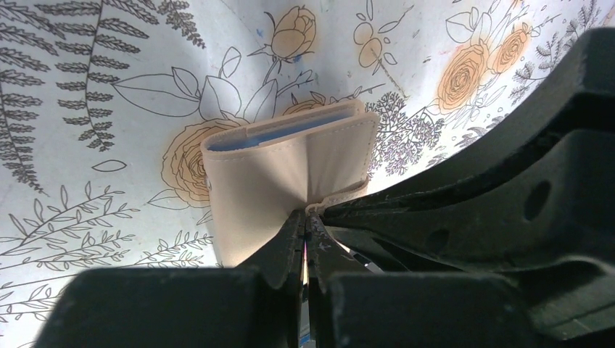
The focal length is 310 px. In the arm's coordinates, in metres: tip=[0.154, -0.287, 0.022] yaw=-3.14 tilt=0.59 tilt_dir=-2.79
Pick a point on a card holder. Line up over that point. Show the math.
Card holder: pixel (285, 163)
Spot straight below the gripper: (289, 198)
Gap right in the image: about -0.009 m
Gap up in the image: about 0.035 m
Image right, in the arm's axes = (cos(yaw), sin(yaw)) = (cos(-3.14), sin(-3.14)) = (-1.000, -0.002)
Image up, in the arm's axes = (-sin(yaw), cos(yaw)) = (0.002, -1.000)
Move = gap right * image right + gap up * image up = -0.009 * (-1.000, -0.002) + 0.035 * (0.002, -1.000) = (0.009, -0.035) m
New position = tip + move = (0.154, -0.287) + (0.009, -0.035) = (0.163, -0.322) m
Distance to move = sqrt(0.009^2 + (-0.035)^2) = 0.036 m
Lined up before moving (within 0.02 m)? 0.036 >= 0.02, so no
